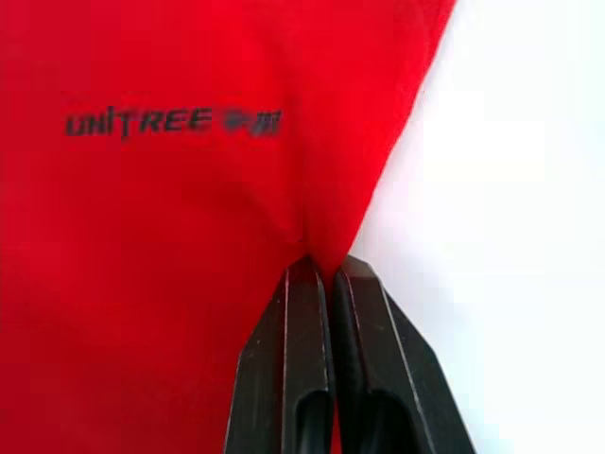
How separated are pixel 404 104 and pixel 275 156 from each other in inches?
1.45

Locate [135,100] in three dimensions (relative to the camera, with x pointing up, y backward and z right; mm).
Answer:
(39, -116, -53)

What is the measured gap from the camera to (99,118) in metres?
0.119

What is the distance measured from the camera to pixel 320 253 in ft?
0.268

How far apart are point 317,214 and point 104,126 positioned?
79 millimetres

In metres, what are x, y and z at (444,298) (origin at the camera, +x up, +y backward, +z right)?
(-0.020, -0.098, 0.037)

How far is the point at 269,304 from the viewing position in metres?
0.072

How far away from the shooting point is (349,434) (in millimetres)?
61

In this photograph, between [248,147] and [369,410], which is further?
[248,147]

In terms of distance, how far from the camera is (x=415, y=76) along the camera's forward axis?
0.320ft

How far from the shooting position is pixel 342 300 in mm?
71

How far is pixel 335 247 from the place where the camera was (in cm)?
8.2

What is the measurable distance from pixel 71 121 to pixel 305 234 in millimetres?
90

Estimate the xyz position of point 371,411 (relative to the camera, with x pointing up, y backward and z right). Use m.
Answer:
(-0.030, -0.058, 0.011)

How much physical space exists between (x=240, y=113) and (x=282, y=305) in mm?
62

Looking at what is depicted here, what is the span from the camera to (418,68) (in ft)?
0.320

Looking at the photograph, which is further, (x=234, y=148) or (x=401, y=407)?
(x=234, y=148)

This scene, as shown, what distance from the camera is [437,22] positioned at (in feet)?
0.320

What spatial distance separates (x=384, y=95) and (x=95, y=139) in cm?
9.1

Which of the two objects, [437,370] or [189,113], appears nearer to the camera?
[437,370]
